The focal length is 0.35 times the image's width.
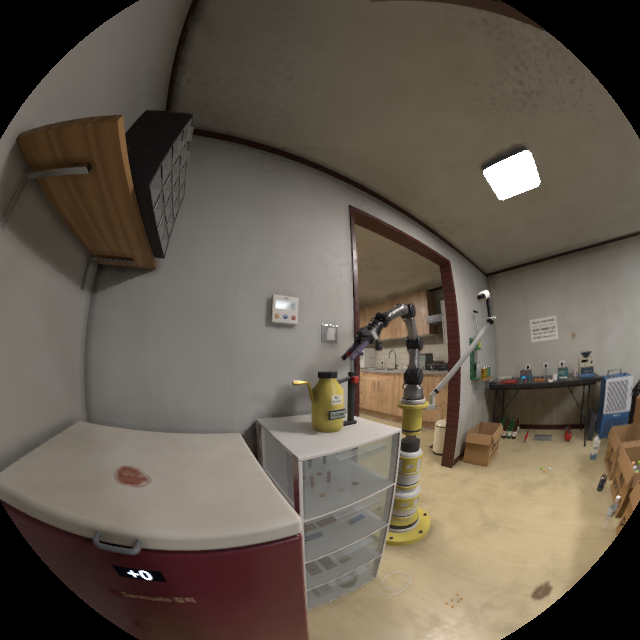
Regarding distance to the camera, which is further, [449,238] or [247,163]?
[449,238]

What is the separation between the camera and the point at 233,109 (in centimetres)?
69.8

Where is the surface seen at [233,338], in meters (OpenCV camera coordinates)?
(-0.332, 0.071, 0.804)

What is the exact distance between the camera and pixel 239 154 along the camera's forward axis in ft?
2.972

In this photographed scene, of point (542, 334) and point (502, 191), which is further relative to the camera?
point (542, 334)

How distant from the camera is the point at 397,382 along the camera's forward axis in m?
3.370

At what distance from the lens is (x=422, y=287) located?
351.6 centimetres

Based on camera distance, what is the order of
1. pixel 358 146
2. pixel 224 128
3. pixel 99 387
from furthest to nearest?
pixel 358 146 > pixel 224 128 > pixel 99 387

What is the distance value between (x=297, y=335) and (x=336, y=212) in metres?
0.755

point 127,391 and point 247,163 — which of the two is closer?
point 127,391

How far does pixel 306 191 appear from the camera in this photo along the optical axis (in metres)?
1.094

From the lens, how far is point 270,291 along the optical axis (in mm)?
912

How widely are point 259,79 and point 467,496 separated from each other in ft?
9.315

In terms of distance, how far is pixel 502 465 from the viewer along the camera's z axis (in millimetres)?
1260

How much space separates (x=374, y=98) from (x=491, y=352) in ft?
10.095

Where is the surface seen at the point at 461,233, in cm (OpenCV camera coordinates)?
(141.5, -86.5, 178.6)

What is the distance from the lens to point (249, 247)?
887mm

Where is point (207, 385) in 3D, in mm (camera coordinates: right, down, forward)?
(-416, 242, 724)

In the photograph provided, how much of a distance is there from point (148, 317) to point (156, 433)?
408 mm

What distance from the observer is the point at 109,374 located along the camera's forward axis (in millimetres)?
524

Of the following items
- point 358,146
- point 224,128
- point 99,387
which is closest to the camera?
point 99,387

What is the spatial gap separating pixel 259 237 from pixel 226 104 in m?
0.779

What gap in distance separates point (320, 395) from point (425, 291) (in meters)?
3.255
